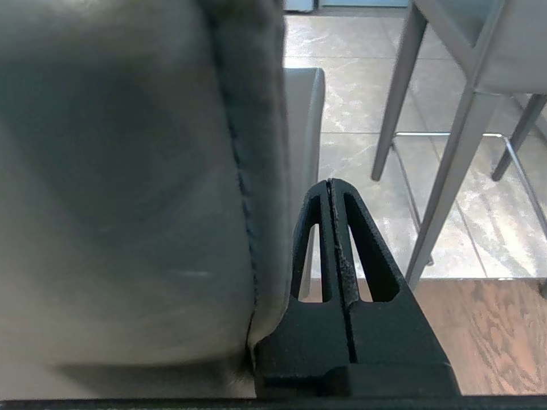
Operator: Estimate depth: point column 545, row 121. Measure in metres. Digits only.
Robot: 1.228
Operator: the depth at point column 499, row 232? Measure in metres. Digits only.
Robot: 1.015
Operator: Which of the two, point column 425, row 127 or point column 510, row 181, is further from the camera?
Robot: point column 425, row 127
Operator: How far is point column 367, row 173 from me, looking through this camera? Measure in metres. Digits only.
Robot: 1.196
Operator: Can you tell how far point column 407, row 228 is from the camera? Measure in metres. Digits only.
Robot: 1.036
Operator: what depth is point column 358, row 97 at
Measure in metres. Digits only.
Robot: 1.513
Operator: I'm wondering how far point column 358, row 97 is from point column 545, row 121. Measure in metres. Digits only.
Robot: 0.688
